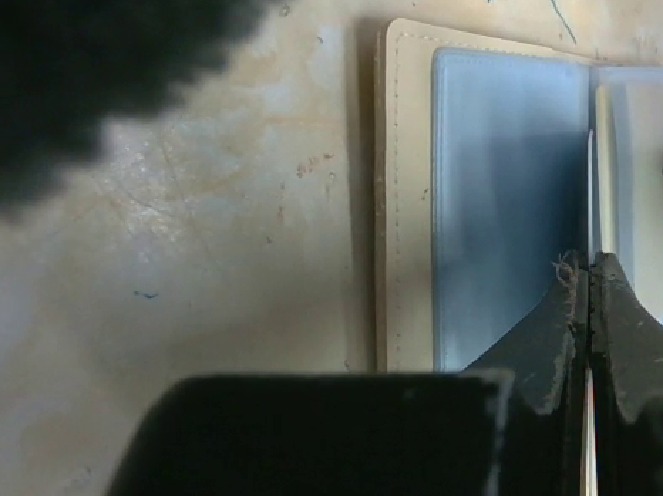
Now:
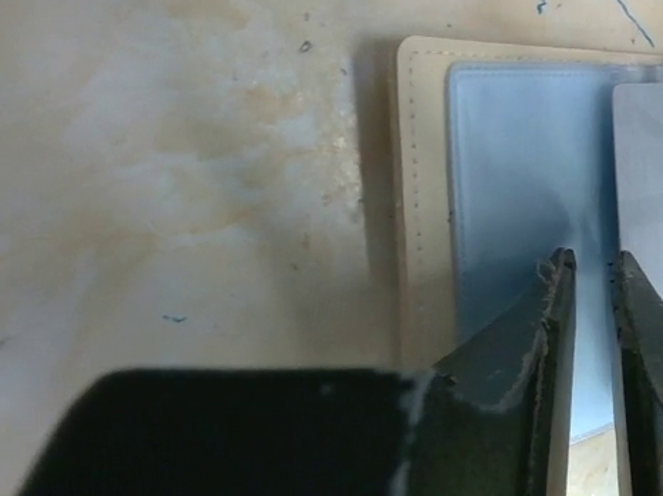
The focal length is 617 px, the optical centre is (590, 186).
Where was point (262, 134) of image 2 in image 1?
[241, 97]
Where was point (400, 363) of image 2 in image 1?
[365, 341]
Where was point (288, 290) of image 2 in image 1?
[262, 265]
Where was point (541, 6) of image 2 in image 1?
out of view
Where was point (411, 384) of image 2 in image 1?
on the gripper
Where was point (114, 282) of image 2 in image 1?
[82, 252]
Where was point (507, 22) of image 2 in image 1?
[462, 6]
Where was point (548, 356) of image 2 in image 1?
on the gripper
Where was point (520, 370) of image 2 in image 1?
on the gripper
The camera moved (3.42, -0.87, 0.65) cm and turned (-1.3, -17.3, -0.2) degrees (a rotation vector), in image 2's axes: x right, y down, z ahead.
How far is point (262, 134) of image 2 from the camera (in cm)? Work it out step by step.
In image 1: (241, 97)
Lens distortion: small
Without the rotation = (241, 97) rotated by (1.3, 17.3, 0.2) degrees = (456, 92)
Disparity in x = 456 - 262 = 194 px
Pixels from centre = 456 - 590 = -134 px
Depth = (focal length * move right - pixels from centre * move ahead) / disparity = (617 * 3.42 - (-134) * 0.65) / 194 = (2110.14 - (-87.1)) / 194 = 2197.24 / 194 = 11.3 cm
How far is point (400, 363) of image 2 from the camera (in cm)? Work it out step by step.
In image 1: (365, 341)
Lens distortion: small
Without the rotation = (365, 341) rotated by (1.3, 17.3, 0.2) degrees = (561, 317)
Disparity in x = 561 - 400 = 161 px
Pixels from centre = 561 - 590 = -29 px
Depth = (focal length * move right - pixels from centre * move ahead) / disparity = (617 * 3.42 - (-29) * 0.65) / 161 = (2110.14 - (-18.85)) / 161 = 2128.99 / 161 = 13.2 cm
